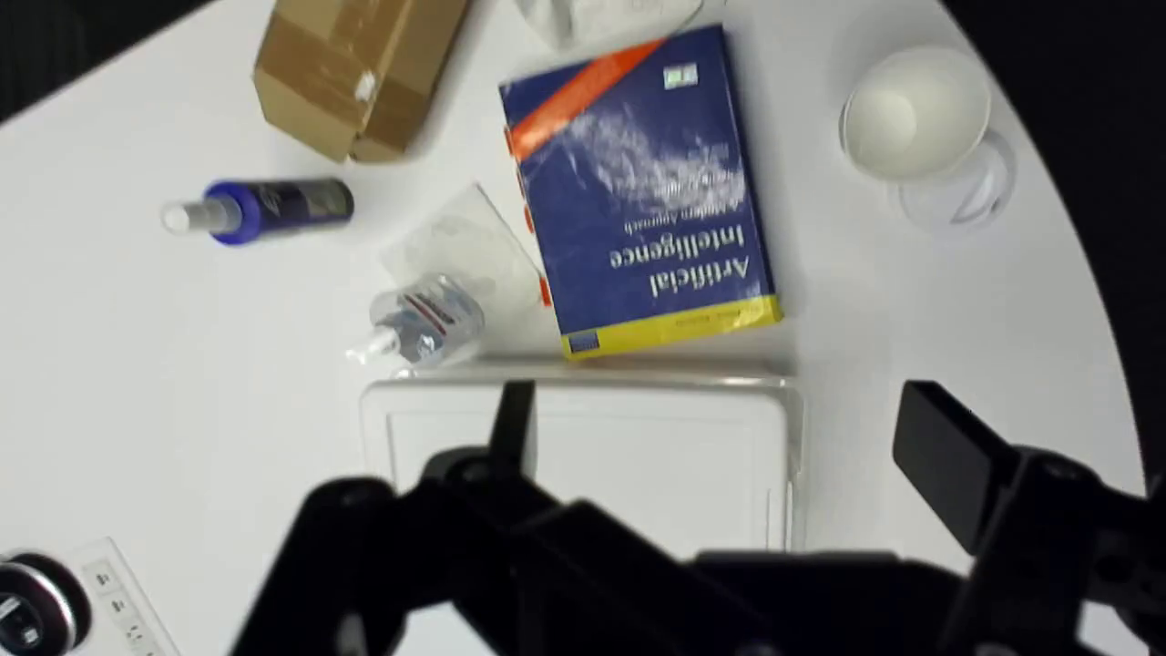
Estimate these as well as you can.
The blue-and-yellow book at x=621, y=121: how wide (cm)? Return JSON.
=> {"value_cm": 17.8}
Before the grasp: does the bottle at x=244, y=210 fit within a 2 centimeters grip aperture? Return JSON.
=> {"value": false}
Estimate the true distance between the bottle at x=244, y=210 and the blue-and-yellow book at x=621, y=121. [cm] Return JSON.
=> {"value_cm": 29.4}
